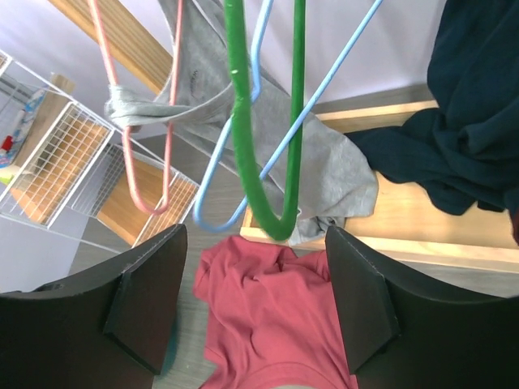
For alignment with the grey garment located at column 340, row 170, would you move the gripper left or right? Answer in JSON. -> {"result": "right"}
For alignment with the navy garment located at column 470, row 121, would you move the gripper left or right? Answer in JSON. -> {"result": "right"}
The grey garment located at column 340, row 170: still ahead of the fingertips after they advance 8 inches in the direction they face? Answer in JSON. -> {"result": true}
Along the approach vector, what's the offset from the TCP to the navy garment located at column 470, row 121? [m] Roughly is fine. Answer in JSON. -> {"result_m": 0.20}
